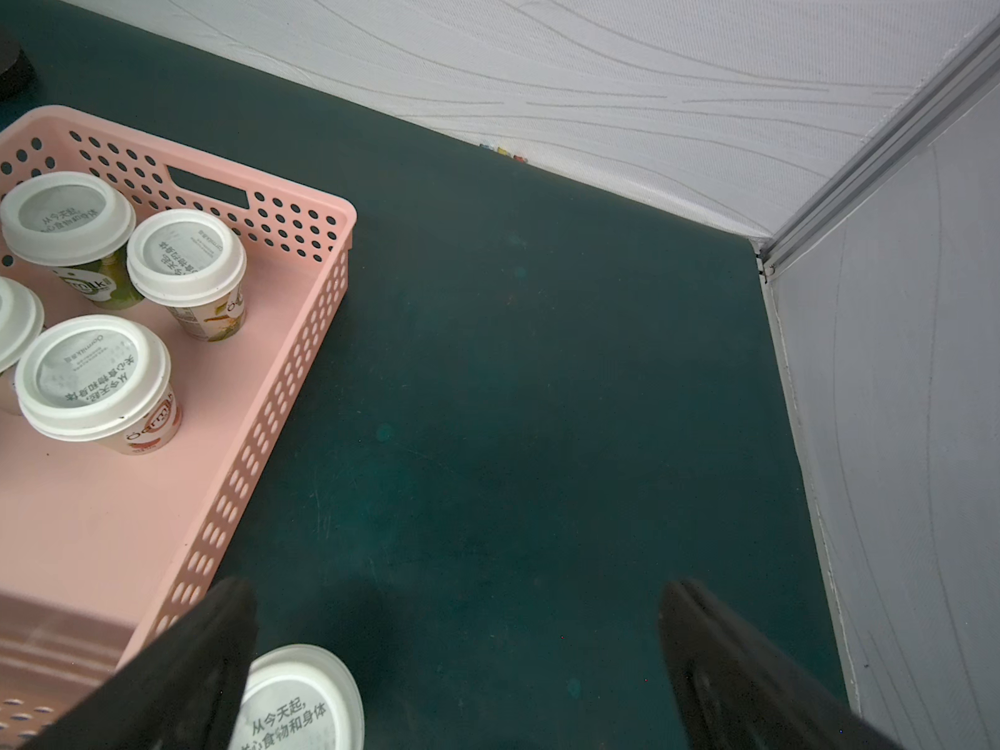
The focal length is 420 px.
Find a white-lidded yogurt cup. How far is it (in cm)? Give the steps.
Position in the image: (94, 370)
Edge pixels: (89, 441), (115, 317)
Size in the image = √((115 − 89)² + (441 − 317)²) = 127 px
True size ≈ 7.1 cm
Distance from the camera = focal length × true size ÷ size in the image = 420 × 7.1 ÷ 127 = 23.5 cm
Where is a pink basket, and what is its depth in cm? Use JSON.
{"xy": [27, 553], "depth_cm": 26.1}
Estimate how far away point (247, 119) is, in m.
0.499
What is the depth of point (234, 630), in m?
0.088
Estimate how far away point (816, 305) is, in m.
0.494
